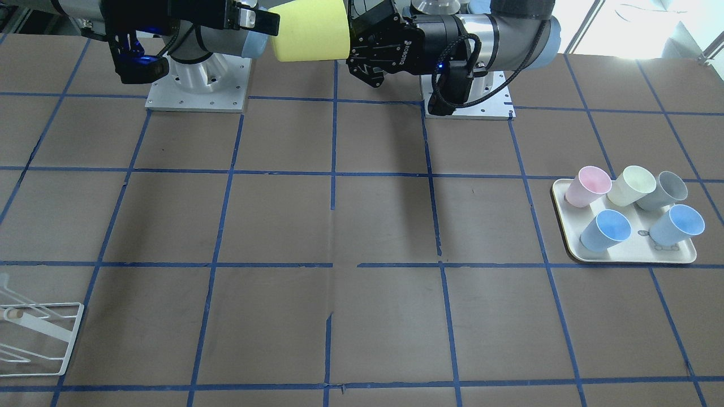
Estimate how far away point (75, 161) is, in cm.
94.8
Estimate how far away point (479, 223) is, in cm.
91.8
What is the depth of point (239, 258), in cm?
84.9
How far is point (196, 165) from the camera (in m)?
0.959
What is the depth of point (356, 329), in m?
0.787
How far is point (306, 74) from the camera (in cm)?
114.0
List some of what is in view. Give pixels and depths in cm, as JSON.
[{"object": "white wire rack", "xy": [37, 339], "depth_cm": 74.3}]
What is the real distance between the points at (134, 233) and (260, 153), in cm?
33.5
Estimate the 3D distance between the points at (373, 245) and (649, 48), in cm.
300.5
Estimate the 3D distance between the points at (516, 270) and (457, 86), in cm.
52.8
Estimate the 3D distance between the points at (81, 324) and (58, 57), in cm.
81.4
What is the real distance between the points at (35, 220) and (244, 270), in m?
0.483
